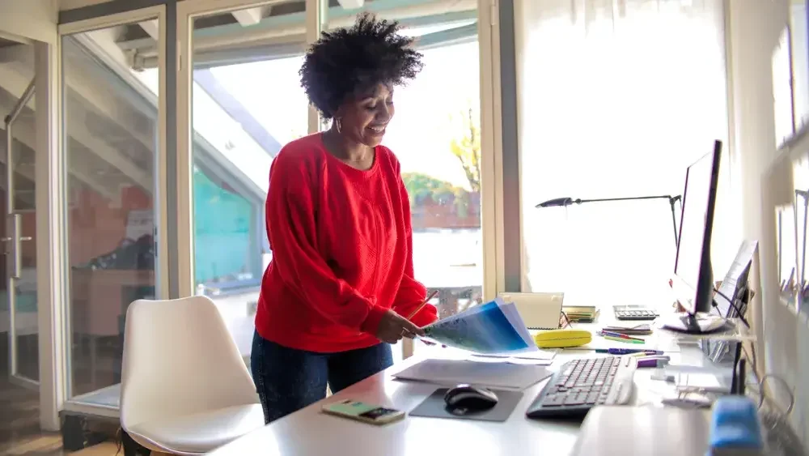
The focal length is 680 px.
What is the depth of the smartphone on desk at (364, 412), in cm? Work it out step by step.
Endpoints: (326, 405), (401, 419)
Real span ~ 13.4 cm
Span in pixels = sqrt((401 - 326)**2 + (419 - 405)**2) = 76 px
Distance = focal length * real span / span in pixels = 680 * 13.4 / 76 = 119.9 cm
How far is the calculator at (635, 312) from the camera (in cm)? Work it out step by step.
Endpoints: (613, 313), (658, 313)
Real span ~ 15.6 cm
Span in pixels = 658 - 613 = 45 px
Distance = focal length * real span / span in pixels = 680 * 15.6 / 45 = 235.7 cm
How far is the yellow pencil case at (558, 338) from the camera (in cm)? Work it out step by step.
Endpoints: (533, 339), (591, 337)
Real span ~ 15.8 cm
Span in pixels = sqrt((591 - 533)**2 + (339 - 337)**2) = 58 px
Distance = focal length * real span / span in pixels = 680 * 15.8 / 58 = 185.2 cm
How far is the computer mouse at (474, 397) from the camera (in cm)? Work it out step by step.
Endpoints: (445, 404), (497, 396)
Real span ~ 9.5 cm
Span in pixels = sqrt((497 - 445)**2 + (404 - 396)**2) = 53 px
Distance = focal length * real span / span in pixels = 680 * 9.5 / 53 = 121.9 cm
